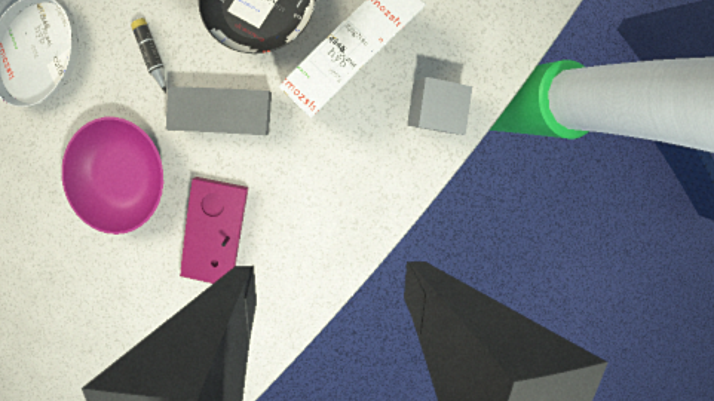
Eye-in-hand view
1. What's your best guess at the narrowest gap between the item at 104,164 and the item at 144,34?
4.5 centimeters
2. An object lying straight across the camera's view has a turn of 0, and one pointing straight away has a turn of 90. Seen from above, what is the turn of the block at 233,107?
6°
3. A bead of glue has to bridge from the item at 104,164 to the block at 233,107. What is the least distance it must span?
1.9 centimeters
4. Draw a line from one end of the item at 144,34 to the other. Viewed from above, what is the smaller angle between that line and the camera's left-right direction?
68°
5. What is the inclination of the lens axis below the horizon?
77°
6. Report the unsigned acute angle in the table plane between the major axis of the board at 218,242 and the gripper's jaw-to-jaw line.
78°
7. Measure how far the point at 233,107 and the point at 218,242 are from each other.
14.0 centimeters
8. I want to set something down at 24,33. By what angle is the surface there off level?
0°
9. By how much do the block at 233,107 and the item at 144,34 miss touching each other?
1.0 centimeters
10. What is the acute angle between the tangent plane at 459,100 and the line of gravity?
90°
